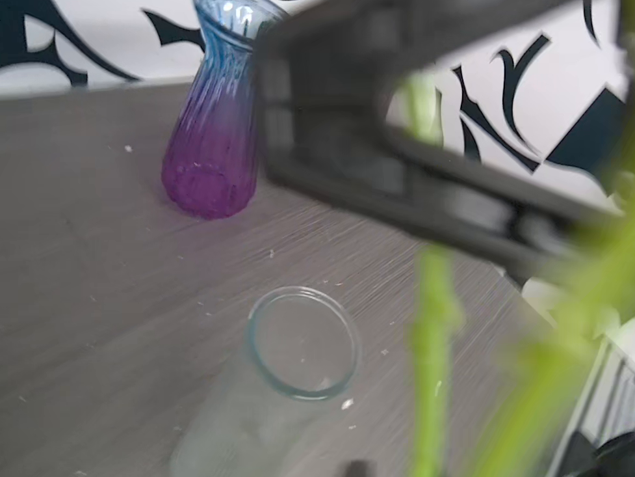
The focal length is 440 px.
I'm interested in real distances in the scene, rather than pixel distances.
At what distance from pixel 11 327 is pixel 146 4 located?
434 mm

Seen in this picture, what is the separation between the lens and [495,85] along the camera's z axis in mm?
677

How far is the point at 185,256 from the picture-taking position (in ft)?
1.662

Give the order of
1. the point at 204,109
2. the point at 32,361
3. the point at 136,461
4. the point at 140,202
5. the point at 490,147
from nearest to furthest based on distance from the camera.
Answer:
1. the point at 136,461
2. the point at 32,361
3. the point at 204,109
4. the point at 140,202
5. the point at 490,147

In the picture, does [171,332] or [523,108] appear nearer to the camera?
[171,332]

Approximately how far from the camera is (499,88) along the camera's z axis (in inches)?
26.45

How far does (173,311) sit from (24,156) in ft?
0.760

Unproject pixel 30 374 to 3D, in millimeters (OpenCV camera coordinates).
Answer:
(-221, 100, 386)

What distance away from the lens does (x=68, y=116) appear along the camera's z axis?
0.581 metres

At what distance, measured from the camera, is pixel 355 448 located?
427 millimetres

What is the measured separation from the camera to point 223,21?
408 millimetres

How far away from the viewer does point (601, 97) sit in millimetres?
572

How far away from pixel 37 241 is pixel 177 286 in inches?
5.07

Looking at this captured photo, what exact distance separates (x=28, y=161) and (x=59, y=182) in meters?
0.038

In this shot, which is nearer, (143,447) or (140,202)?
(143,447)

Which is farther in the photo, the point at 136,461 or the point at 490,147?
the point at 490,147

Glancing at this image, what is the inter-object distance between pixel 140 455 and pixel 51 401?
0.079 metres

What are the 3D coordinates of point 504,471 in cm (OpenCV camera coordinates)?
(2.8, 3.2, 6.1)

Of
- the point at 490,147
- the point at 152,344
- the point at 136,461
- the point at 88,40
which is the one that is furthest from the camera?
the point at 490,147

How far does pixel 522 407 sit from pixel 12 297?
0.463 metres

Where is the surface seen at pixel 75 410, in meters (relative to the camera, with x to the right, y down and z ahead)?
(-0.185, 0.126, 0.378)

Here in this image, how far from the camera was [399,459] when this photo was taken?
1.420 ft

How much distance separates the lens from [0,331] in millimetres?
400
